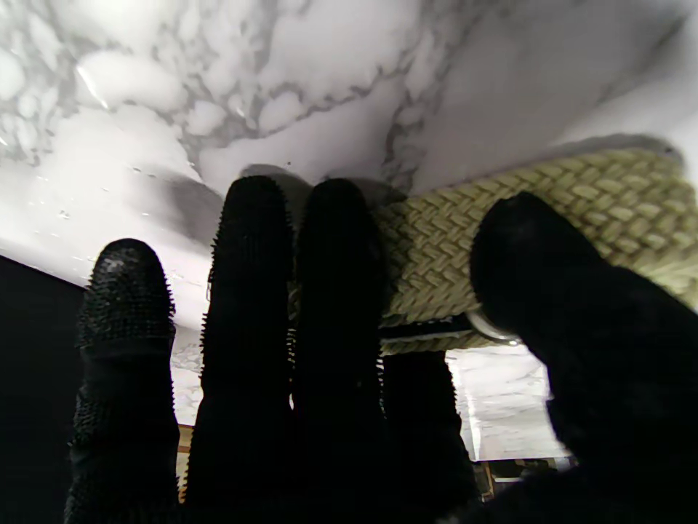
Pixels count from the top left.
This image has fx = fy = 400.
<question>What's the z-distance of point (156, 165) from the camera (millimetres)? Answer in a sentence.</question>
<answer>The camera is 104 millimeters from point (156, 165).</answer>
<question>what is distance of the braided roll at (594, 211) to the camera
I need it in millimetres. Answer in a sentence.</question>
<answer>That's 91 millimeters.</answer>
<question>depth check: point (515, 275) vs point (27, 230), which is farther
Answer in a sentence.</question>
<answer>Point (27, 230) is farther.</answer>
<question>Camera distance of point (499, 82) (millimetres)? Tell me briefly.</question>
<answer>Roughly 86 millimeters.</answer>
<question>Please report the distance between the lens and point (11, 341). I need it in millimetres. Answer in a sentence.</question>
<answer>Its depth is about 137 millimeters.</answer>
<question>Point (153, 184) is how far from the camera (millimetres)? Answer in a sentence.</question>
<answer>It's 110 millimeters away.</answer>
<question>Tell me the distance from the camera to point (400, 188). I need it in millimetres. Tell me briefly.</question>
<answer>Estimated at 112 millimeters.</answer>
